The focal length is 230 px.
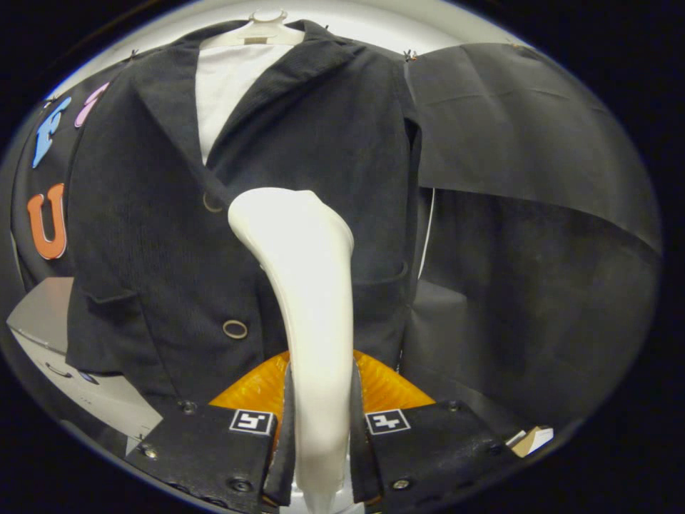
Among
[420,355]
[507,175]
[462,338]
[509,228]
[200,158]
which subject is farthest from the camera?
[420,355]

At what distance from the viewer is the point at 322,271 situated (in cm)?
12.4

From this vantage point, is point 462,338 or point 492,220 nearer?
point 492,220

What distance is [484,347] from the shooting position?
62.5 centimetres

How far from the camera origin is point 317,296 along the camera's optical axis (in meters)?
0.118

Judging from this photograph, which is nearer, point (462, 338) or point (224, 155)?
point (224, 155)

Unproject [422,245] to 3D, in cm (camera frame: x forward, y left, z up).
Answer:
(85.6, -31.3, 5.0)

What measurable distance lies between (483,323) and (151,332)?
838 millimetres

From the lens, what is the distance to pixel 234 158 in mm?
147

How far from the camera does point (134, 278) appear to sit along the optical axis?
0.395 ft

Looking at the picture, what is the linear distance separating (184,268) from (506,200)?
2.431 feet

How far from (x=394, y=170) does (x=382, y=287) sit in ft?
0.421

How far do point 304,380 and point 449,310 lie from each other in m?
0.806

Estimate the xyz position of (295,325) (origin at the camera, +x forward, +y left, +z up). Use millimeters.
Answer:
(113, 24, -41)

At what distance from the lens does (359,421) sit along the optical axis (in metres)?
0.064

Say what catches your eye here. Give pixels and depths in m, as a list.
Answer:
- steamer (308, 300): 0.117 m
- hanging jacket (162, 235): 0.129 m

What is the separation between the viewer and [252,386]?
0.288 feet

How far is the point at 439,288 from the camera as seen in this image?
81.8cm
